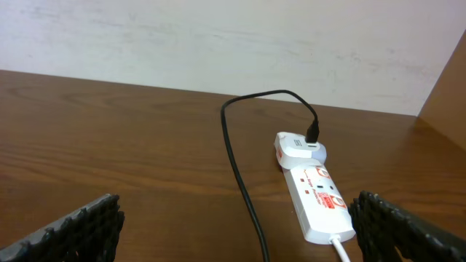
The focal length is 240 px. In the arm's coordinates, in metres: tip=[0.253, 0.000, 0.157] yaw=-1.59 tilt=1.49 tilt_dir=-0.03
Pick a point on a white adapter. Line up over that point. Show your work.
White adapter: at (324, 217)
Going straight down, the gripper lands: below the image
Gap right in the image ≈ 0.127 m
Gap up in the image ≈ 0.131 m
Image right, in the arm's axes = (cos(yaw), sin(yaw)) = (cos(-1.59), sin(-1.59)) = (-0.019, -1.000)
Image up, in the arm's axes = (-sin(yaw), cos(yaw)) = (1.000, -0.019)
Move = gap right × image right + gap up × image up = 0.127 × (-0.019, -1.000) + 0.131 × (1.000, -0.019) = (0.129, -0.129) m
New position = tip + move = (0.253, 0.000) + (0.129, -0.129) = (0.382, -0.129) m
Distance to move = √(0.129² + (-0.129)²) = 0.182 m
Lined up already (within 0.02 m)? 0.182 ≥ 0.02, so no
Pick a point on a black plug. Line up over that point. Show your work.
Black plug: at (313, 140)
Going straight down, the gripper lands: below the image
Gap right in the image ≈ 0.140 m
Gap up in the image ≈ 0.250 m
Image right, in the arm's axes = (cos(yaw), sin(yaw)) = (cos(-1.59), sin(-1.59)) = (-0.019, -1.000)
Image up, in the arm's axes = (-sin(yaw), cos(yaw)) = (1.000, -0.019)
Move = gap right × image right + gap up × image up = 0.140 × (-0.019, -1.000) + 0.250 × (1.000, -0.019) = (0.247, -0.145) m
New position = tip + move = (0.253, 0.000) + (0.247, -0.145) = (0.500, -0.145) m
Distance to move = √(0.247² + (-0.145)²) = 0.286 m
Lined up already (within 0.02 m)? 0.286 ≥ 0.02, so no
